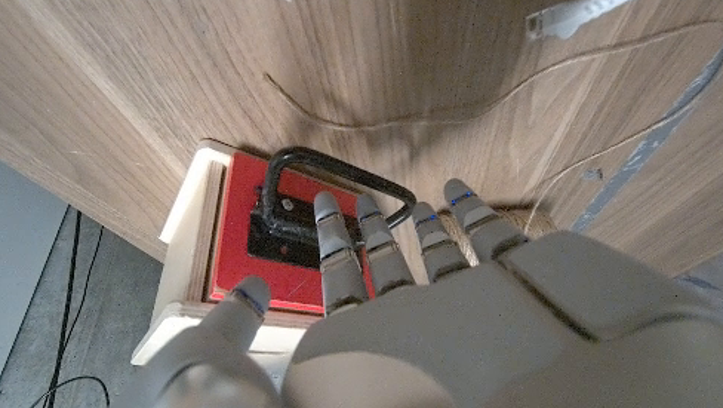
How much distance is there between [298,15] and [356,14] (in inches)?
1.11

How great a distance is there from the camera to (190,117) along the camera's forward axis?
0.679 feet

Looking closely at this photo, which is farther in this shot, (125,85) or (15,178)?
(15,178)

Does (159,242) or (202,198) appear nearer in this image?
(202,198)

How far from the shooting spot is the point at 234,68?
182 mm

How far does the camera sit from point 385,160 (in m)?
0.255

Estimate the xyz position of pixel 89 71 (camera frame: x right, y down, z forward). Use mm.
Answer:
(-147, -65, 176)

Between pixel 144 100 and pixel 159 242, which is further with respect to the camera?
pixel 159 242

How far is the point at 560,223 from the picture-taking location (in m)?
0.366

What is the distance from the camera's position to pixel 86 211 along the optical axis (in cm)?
28.1

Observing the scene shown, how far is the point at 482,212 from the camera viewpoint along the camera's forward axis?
0.126 m

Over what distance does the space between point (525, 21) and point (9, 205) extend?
1351 millimetres

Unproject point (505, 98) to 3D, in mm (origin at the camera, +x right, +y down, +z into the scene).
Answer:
(92, -62, 213)

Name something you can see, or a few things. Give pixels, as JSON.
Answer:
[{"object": "drawer handle", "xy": [350, 171]}]

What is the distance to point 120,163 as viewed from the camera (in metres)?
0.236

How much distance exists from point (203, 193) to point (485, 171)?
0.707 feet

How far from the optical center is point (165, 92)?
7.48 inches

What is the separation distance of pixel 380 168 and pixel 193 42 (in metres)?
0.147
